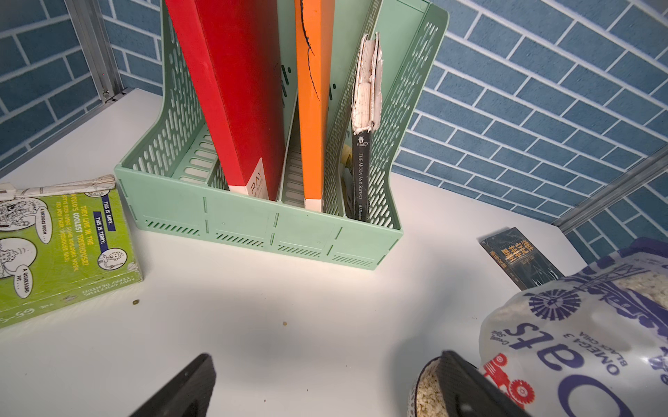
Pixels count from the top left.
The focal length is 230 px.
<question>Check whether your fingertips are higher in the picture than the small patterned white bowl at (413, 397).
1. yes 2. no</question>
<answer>1</answer>
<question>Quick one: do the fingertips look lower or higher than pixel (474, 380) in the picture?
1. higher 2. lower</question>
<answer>1</answer>
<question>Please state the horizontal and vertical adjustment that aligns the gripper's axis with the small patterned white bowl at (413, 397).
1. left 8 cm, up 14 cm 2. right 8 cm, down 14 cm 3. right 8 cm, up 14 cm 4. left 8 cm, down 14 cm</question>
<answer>2</answer>
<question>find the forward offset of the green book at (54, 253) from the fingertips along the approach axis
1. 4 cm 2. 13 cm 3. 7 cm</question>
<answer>2</answer>
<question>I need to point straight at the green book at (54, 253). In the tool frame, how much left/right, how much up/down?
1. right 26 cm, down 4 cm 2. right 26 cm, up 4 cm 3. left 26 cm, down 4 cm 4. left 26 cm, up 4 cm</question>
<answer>3</answer>
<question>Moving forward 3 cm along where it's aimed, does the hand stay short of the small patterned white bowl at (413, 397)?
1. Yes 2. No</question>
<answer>1</answer>
